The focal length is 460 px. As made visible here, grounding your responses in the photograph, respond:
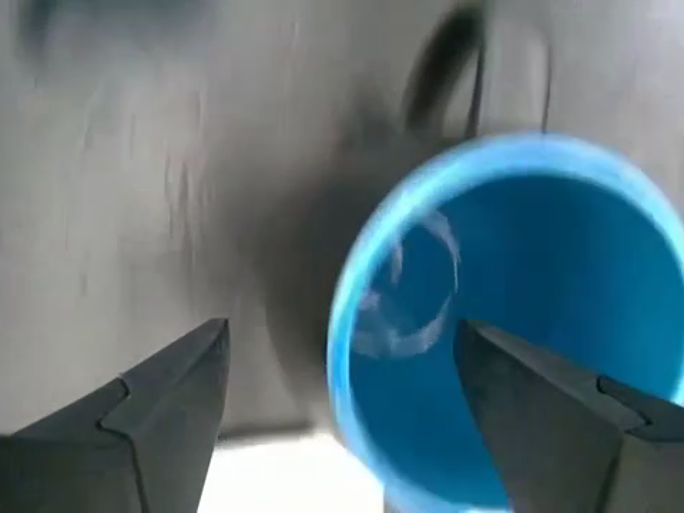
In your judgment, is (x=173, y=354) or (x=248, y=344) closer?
(x=173, y=354)

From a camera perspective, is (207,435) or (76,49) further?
(76,49)

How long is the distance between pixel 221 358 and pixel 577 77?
20.4 cm

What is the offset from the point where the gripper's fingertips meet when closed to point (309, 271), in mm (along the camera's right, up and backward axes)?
(-15, 14, -88)

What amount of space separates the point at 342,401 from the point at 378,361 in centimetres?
9.8

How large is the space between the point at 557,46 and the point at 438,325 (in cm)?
13.4

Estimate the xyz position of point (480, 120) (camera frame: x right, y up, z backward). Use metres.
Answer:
(0.060, 0.059, -0.207)

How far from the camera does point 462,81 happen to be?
0.203 m

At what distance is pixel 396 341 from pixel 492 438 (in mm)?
108

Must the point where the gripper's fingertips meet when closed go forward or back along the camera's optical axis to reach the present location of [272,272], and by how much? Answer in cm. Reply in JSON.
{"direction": "forward", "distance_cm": 8.5}

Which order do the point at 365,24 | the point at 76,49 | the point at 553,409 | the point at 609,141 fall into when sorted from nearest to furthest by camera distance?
the point at 553,409 → the point at 76,49 → the point at 365,24 → the point at 609,141

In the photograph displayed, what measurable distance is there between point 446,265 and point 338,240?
4.7 cm

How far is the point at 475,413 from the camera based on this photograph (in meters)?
0.100

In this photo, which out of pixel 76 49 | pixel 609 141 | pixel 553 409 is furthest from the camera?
pixel 609 141

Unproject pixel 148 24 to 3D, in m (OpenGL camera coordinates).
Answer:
(-0.075, 0.090, -0.173)

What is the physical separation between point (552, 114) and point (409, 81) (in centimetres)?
6.8

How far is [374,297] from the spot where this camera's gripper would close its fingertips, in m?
0.090

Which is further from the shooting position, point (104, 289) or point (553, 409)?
point (104, 289)

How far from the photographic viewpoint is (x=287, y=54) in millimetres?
186

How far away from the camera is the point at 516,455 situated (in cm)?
8.5

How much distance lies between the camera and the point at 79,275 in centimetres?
17.7

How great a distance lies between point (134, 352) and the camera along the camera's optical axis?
185 millimetres

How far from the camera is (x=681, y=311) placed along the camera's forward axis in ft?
0.382

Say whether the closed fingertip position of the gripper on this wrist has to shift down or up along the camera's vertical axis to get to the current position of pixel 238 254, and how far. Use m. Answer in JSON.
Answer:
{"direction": "up", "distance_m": 0.021}

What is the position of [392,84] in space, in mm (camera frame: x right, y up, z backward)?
(21, 72, -197)

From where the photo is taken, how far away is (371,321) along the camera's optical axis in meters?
0.200

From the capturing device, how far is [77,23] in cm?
16.7
